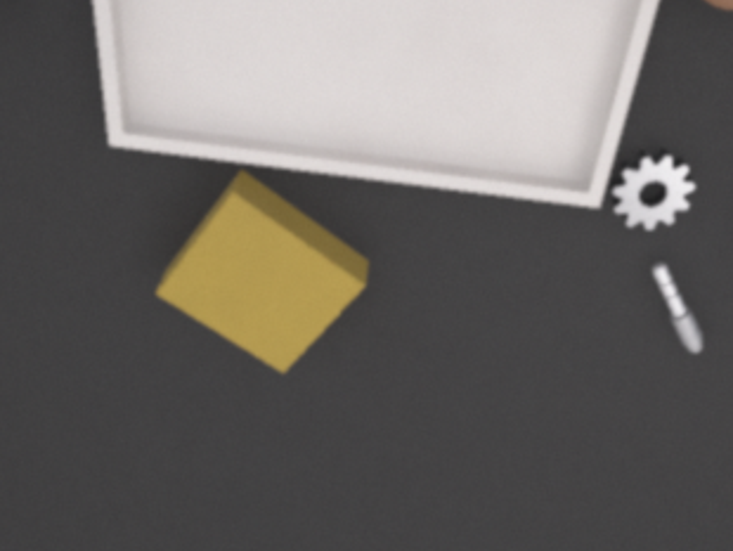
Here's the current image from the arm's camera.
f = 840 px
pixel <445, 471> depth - 46.3cm
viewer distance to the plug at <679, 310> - 38.8cm
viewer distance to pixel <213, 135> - 36.5cm
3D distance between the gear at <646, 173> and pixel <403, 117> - 10.4cm
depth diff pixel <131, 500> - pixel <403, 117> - 13.4cm
